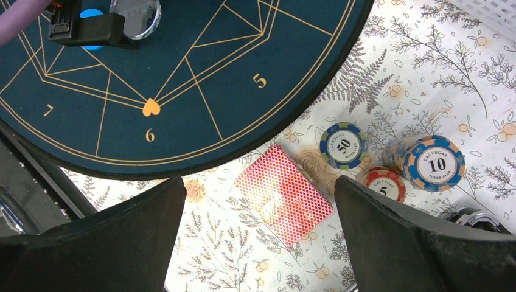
Operator: The red-backed card deck is the destination. Which way should the white perforated plastic basket at pixel (493, 13) be pushed: left or right?
Robot: left
Operator: To bring the white perforated plastic basket at pixel (493, 13) over to the red-backed card deck, does the robot need to move it down or up in the image?
Robot: down
Operator: Moving 100 mm along the pointing direction, do the gripper's fingertips overshoot the red-backed card deck?
Robot: yes
